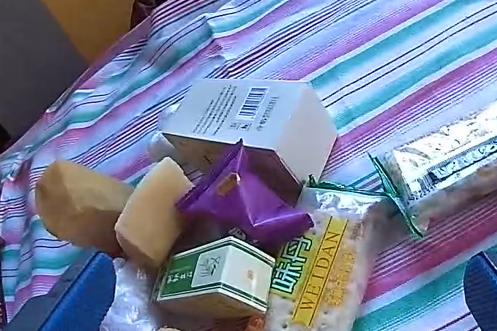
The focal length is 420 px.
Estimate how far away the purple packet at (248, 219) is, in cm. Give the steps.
True size ≈ 5.6 cm
Opposite edges: (206, 172), (274, 248)
Apparent size = sqrt((274 - 206)^2 + (248 - 172)^2) = 102 px
Distance from the camera = focal length * true size / apparent size = 420 * 5.6 / 102 = 23.1 cm
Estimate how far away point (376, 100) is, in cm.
27.8
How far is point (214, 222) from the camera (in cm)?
21.5
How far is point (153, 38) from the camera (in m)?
0.467
